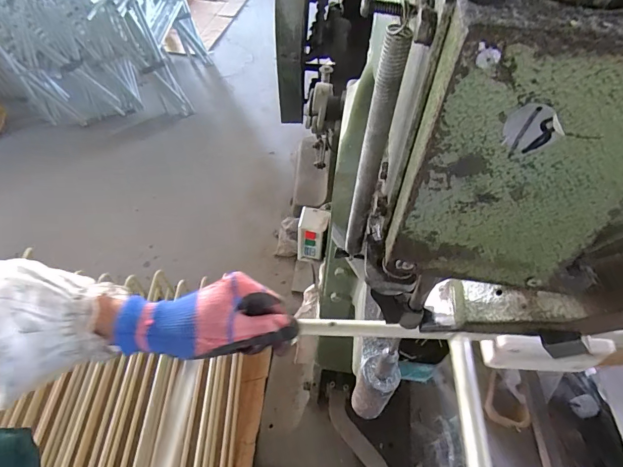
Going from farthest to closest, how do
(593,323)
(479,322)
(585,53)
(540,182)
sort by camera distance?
(479,322)
(593,323)
(540,182)
(585,53)

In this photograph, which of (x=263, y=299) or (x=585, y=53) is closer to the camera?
(x=585, y=53)

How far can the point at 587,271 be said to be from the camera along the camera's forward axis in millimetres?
184

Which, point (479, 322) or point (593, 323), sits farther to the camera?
point (479, 322)

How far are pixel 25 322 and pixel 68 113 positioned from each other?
252.4 centimetres

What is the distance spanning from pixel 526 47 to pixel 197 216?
2.028m

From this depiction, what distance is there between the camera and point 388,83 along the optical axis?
6.39 inches

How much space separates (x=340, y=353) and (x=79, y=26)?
2.212 metres

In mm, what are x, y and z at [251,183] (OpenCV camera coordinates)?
(-316, -263, 2065)

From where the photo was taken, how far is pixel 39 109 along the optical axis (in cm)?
236.7

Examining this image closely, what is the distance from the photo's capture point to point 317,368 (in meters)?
1.130

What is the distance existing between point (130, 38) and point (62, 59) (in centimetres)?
40.6

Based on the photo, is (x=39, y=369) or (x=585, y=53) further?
(x=39, y=369)

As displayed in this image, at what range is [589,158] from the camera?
5.27 inches

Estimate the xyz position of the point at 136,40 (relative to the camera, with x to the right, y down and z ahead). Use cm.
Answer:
(-92.1, -101.5, 205.5)

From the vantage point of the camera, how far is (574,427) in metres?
1.197

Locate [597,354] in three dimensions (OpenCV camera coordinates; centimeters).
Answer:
(22.5, 9.6, 30.8)

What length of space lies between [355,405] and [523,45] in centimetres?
43.9

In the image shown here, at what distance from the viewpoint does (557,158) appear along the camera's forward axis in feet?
0.445

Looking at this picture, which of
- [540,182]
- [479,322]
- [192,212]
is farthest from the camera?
[192,212]

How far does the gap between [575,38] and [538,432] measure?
4.651 ft

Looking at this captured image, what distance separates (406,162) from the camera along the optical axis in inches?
6.79

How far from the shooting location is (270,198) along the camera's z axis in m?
1.871
